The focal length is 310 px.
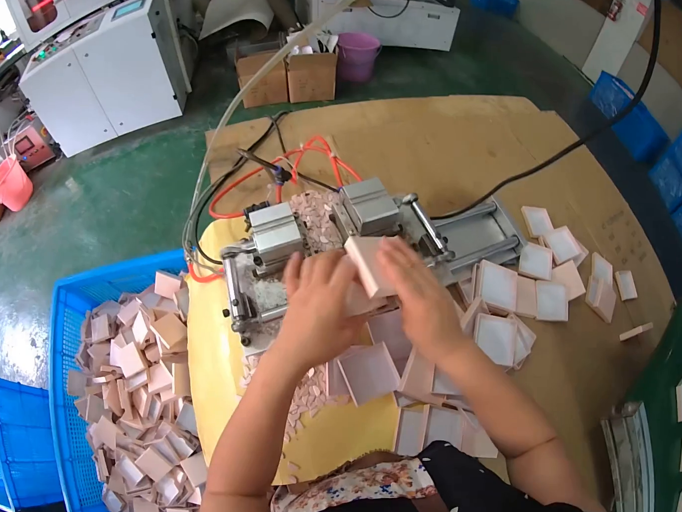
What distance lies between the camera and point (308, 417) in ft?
1.41

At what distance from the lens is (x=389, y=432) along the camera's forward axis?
1.362ft

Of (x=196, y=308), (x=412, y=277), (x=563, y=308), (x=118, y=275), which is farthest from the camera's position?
(x=118, y=275)

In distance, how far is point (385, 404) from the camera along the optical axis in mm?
436

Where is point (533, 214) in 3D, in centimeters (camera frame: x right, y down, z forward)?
(46.4, -10.4, 62.4)

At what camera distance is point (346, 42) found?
5.479ft

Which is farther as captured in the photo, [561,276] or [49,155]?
[49,155]

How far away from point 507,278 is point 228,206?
566 millimetres

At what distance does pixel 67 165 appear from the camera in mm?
1445

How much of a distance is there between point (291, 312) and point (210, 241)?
321 millimetres

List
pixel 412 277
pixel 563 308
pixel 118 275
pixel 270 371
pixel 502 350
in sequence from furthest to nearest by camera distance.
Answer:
pixel 118 275
pixel 563 308
pixel 502 350
pixel 412 277
pixel 270 371

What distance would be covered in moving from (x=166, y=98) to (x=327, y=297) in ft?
5.87

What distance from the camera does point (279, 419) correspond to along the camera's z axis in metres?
0.30

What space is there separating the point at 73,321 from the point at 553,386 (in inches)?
51.02

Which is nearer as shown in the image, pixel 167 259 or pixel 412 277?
pixel 412 277

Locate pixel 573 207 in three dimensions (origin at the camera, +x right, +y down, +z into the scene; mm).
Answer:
(654, -142, 664)

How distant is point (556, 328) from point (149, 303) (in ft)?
3.38

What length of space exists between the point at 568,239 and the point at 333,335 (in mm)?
612

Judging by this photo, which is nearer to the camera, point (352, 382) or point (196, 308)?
point (352, 382)

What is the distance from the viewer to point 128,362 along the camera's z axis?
0.63 meters

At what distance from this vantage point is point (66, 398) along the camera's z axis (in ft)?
1.76

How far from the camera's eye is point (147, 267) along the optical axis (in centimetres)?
74.2

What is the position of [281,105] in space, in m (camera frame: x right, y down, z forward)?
(-0.378, -0.999, 1.821)
